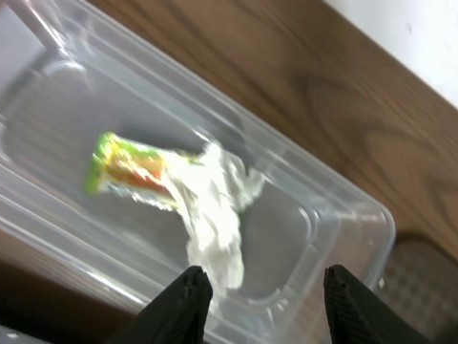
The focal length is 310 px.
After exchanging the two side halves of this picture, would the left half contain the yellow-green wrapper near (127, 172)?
no
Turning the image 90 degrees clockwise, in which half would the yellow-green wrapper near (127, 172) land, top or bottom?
top
